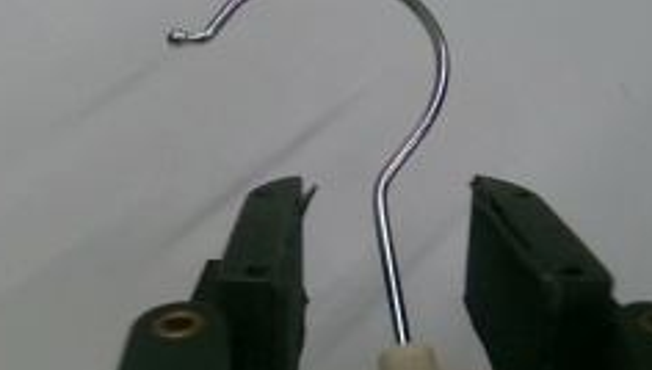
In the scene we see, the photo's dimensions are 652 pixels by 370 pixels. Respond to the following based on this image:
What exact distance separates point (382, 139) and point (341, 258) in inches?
1.54

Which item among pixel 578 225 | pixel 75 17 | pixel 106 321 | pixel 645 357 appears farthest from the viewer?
pixel 75 17

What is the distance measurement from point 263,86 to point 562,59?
3.82 inches

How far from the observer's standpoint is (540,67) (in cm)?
19.1

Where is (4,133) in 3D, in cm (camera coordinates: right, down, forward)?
(-8.7, -1.4, 16.1)

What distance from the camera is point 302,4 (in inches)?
7.70

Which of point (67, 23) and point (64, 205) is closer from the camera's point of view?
point (64, 205)

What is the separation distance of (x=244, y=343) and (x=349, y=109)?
0.365ft

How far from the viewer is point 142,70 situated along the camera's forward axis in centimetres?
17.6

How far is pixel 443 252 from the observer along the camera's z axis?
155 millimetres

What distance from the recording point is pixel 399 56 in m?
0.188

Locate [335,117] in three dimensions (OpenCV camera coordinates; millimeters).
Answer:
(3, -20, 174)

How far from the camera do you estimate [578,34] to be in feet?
0.656

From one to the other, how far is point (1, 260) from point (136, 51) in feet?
0.236

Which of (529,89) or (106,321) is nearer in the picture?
(106,321)

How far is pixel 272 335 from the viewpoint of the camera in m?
0.074

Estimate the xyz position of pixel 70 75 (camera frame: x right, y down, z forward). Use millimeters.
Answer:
(-74, -32, 172)

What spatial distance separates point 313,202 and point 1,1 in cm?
11.8

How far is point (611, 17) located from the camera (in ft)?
0.674

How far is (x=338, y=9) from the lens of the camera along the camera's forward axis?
0.196 meters

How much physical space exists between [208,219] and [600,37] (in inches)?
5.64

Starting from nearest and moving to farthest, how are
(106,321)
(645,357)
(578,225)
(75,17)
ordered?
1. (645,357)
2. (106,321)
3. (578,225)
4. (75,17)
